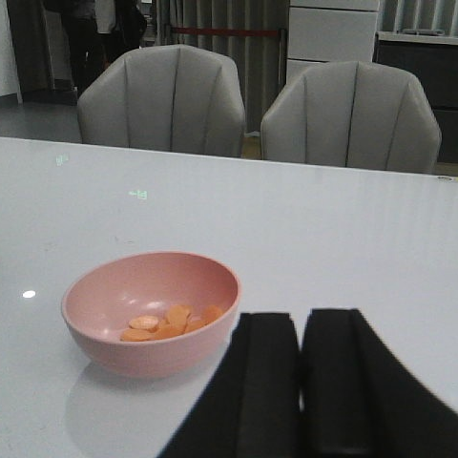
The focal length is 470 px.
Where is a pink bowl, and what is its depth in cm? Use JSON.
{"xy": [132, 286], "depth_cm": 41.5}
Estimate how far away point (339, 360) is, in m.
0.100
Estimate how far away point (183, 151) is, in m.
1.396
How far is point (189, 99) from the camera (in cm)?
136.9
